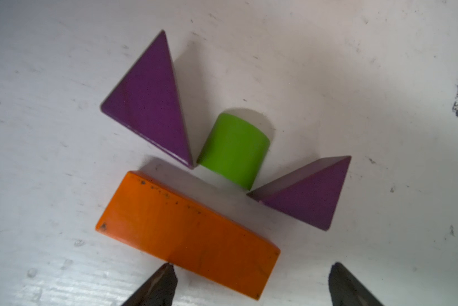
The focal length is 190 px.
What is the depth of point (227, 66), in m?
0.12
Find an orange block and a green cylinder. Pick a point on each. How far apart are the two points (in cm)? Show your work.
Orange block: pixel (186, 232), depth ≈ 9.5 cm
Green cylinder: pixel (234, 149), depth ≈ 9.9 cm
Gap in the image plane ≈ 4.6 cm
Depth gap = 9.9 - 9.5 = 0.4 cm
Straight-line distance = √(gap in the image plane² + depth gap²) = √(4.6² + 0.4²) = 4.6 cm
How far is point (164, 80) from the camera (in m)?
0.08
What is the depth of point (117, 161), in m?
0.10
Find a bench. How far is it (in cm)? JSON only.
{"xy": [392, 86], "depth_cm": 15.3}
